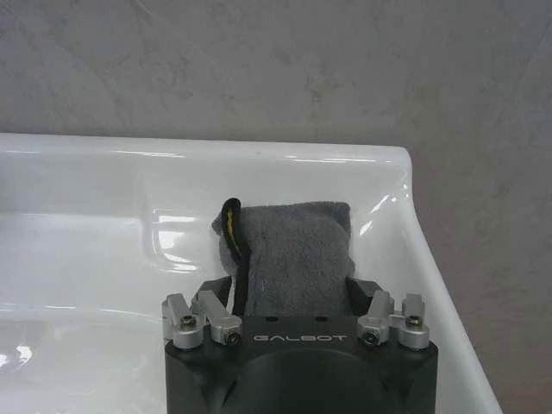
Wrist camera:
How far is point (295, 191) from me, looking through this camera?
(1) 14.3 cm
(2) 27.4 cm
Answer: (2) 27.4 cm
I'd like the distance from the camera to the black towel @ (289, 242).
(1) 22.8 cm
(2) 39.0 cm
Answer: (1) 22.8 cm
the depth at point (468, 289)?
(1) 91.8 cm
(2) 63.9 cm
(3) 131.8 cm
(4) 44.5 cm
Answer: (4) 44.5 cm
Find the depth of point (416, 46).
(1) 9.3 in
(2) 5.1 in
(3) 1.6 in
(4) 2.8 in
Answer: (1) 9.3 in
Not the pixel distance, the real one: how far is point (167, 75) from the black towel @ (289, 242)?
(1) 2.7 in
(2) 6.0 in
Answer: (2) 6.0 in
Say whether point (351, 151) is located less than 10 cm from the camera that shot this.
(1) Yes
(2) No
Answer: (2) No
